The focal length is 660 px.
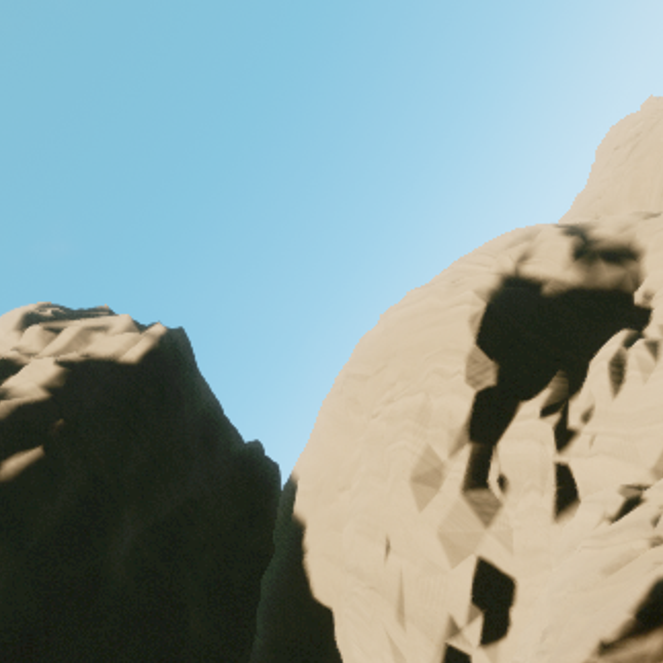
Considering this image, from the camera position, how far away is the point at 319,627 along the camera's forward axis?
20.8m

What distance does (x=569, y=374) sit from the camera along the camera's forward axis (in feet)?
62.6

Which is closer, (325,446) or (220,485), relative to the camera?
(325,446)

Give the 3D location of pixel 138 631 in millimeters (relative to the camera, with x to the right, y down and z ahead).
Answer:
(-7265, 11183, 23803)

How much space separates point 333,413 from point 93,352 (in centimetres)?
1774

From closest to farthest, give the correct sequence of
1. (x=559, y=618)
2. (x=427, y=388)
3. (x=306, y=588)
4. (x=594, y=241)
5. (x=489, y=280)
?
(x=559, y=618), (x=427, y=388), (x=306, y=588), (x=489, y=280), (x=594, y=241)

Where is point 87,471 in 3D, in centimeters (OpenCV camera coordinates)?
(-1046, 597, 2695)

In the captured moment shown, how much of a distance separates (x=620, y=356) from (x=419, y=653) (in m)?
9.48

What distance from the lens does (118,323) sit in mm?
38188

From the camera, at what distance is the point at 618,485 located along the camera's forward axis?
48.9 ft

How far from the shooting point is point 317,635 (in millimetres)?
20810

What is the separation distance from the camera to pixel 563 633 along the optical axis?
11144mm

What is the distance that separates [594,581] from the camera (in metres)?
12.0

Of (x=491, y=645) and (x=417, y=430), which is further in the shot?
(x=417, y=430)

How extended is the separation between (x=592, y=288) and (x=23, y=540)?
22.3 m

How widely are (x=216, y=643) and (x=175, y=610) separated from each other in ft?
6.82

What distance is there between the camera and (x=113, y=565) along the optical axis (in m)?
25.8

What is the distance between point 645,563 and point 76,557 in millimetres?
19945

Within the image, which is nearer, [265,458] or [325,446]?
[325,446]

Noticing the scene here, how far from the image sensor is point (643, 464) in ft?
51.1

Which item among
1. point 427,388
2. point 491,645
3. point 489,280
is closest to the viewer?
point 491,645

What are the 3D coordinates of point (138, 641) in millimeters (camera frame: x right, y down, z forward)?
(-7209, 11476, 23620)

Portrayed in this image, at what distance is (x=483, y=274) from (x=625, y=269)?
15.6 feet
